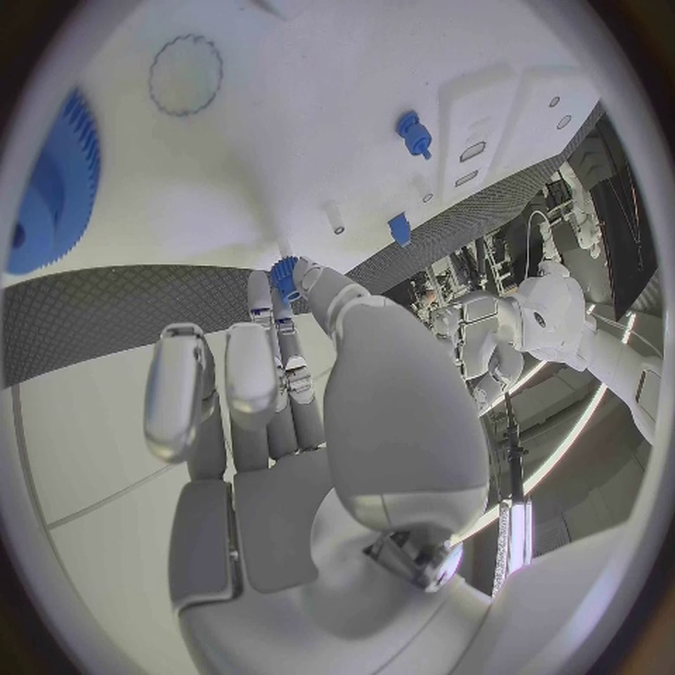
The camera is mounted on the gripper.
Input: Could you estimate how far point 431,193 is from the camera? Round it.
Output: 12 cm.
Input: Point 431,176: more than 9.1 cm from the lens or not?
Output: Yes.
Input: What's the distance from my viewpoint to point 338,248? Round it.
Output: 19 cm.
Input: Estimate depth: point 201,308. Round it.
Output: 16 cm.
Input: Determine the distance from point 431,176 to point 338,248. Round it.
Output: 10 cm.
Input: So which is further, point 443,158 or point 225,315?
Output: Point 225,315.
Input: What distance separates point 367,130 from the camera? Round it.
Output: 7 cm.
